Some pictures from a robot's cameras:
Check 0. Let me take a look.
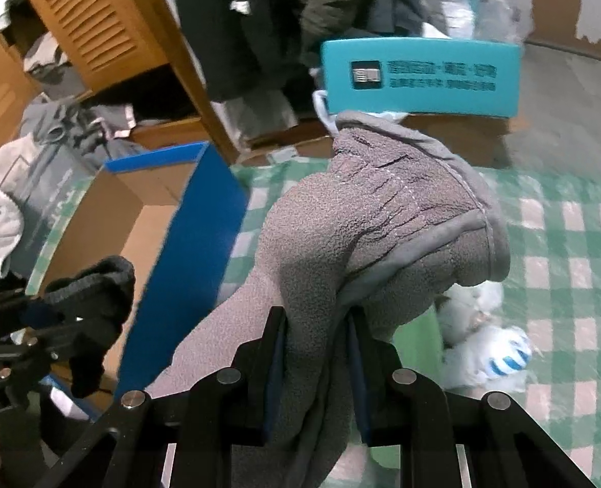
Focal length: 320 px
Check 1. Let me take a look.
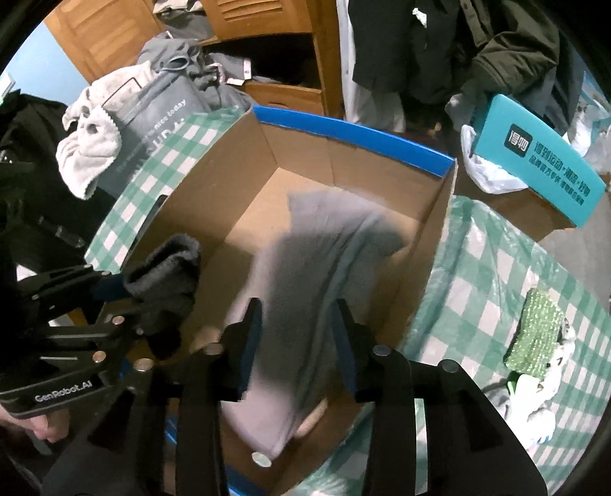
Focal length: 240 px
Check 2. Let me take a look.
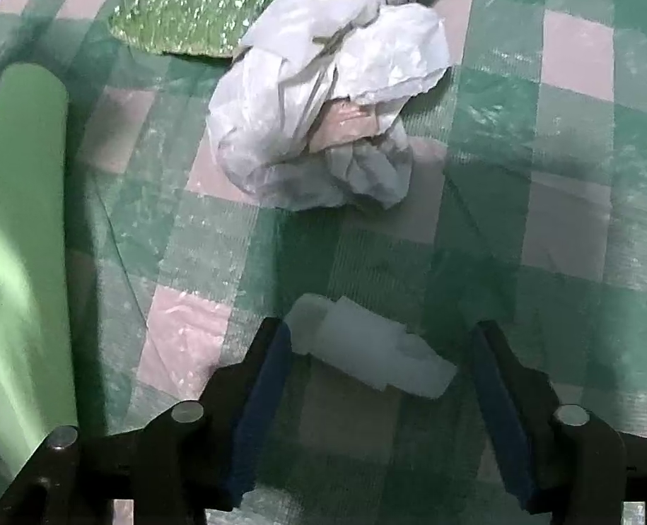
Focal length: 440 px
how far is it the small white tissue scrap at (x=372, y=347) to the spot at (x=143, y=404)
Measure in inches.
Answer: 3 inches
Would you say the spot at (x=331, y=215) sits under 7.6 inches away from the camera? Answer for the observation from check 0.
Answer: yes
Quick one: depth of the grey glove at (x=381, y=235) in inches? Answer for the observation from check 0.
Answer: 4 inches
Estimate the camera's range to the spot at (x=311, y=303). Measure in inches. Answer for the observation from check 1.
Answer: 10 inches
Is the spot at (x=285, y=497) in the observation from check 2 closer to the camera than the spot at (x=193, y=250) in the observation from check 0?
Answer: yes
